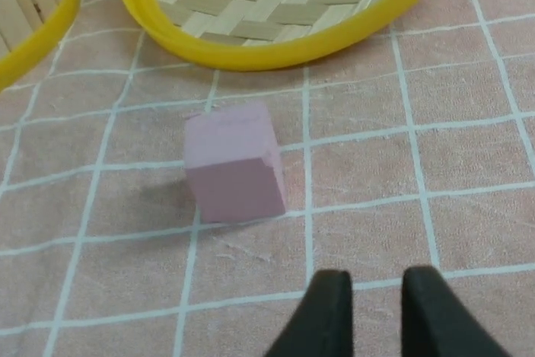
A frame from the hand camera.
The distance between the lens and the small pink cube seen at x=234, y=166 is 26.4 cm.
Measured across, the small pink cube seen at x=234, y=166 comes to 3.6 cm.
